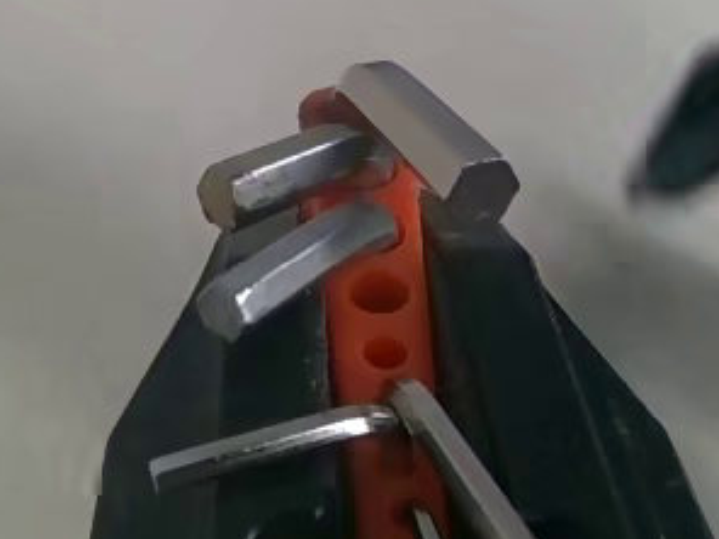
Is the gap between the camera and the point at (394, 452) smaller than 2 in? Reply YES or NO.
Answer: NO
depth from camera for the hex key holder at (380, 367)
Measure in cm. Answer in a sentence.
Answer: Relative to the camera, the hex key holder at (380, 367) sits at a depth of 7.6 cm.
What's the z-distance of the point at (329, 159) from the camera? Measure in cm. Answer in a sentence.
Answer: Looking through the camera, the point at (329, 159) is about 8.1 cm away.
